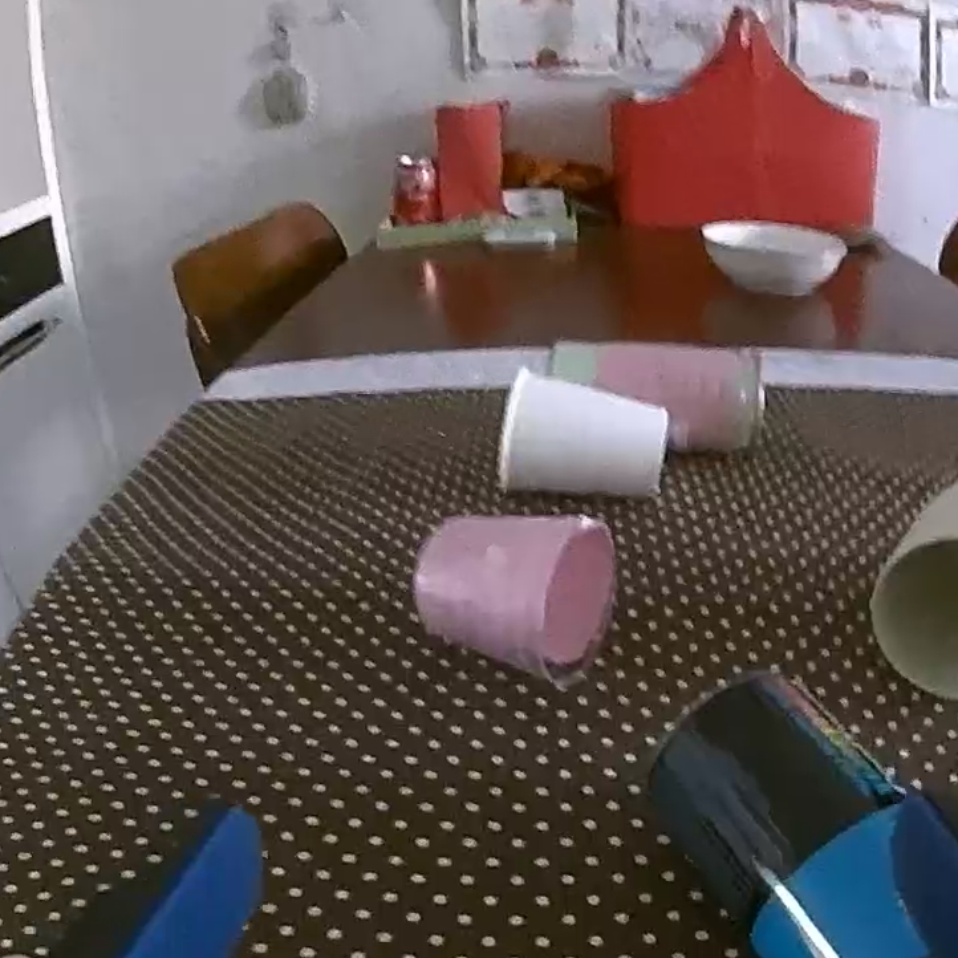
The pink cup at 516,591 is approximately 0.061m in width.
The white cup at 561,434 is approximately 0.059m in width.
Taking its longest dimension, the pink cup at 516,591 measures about 0.087m.
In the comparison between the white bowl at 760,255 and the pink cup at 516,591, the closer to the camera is the pink cup.
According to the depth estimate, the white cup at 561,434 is 0.445m from the camera.
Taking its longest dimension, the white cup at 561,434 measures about 0.091m.
